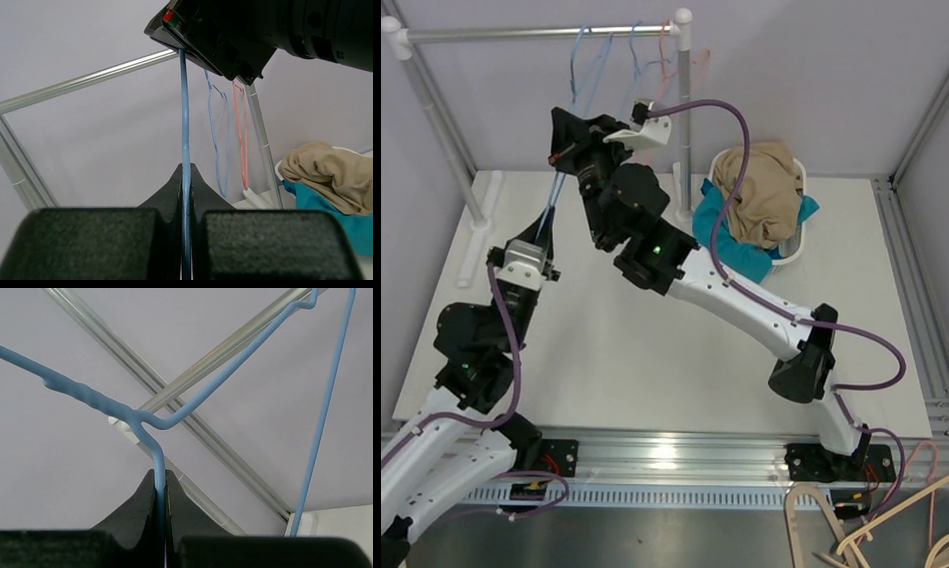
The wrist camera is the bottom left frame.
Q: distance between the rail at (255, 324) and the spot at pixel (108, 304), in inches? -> 16.9 in.
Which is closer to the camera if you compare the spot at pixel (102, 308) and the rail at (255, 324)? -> The rail at (255, 324).
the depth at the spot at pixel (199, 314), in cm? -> 56.5 cm.
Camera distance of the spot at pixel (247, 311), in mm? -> 525 mm.
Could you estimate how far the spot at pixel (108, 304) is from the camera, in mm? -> 634 mm.
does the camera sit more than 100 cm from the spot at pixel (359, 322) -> Nope.
